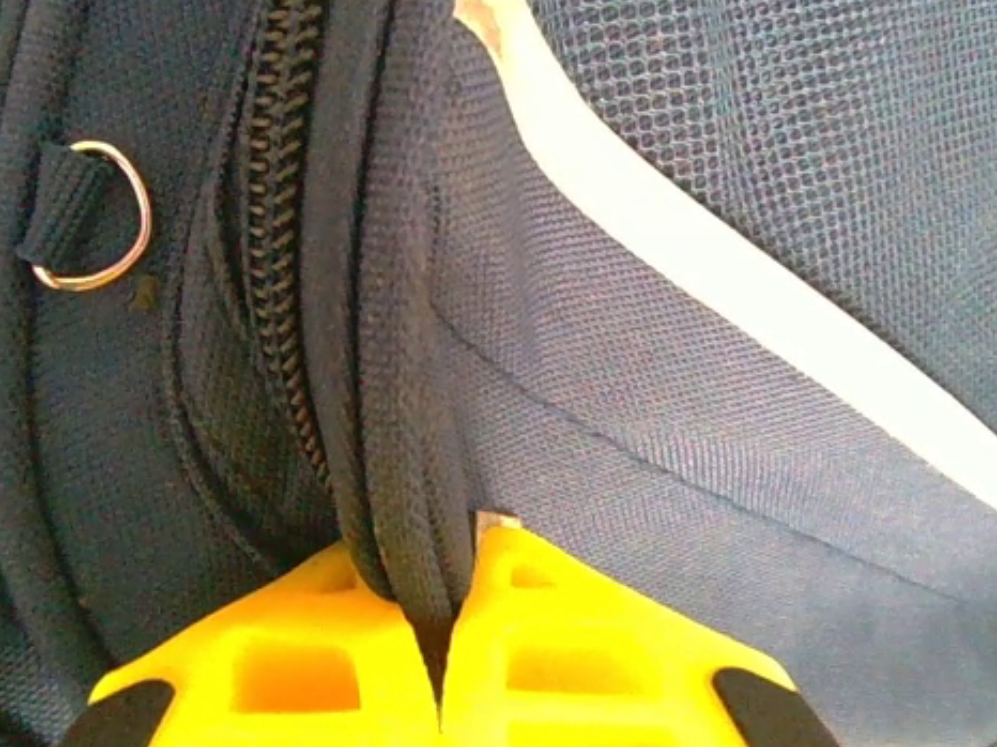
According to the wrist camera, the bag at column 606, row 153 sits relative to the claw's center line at 44mm up.
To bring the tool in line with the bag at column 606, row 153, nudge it right.
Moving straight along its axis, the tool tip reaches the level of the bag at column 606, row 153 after 19mm.
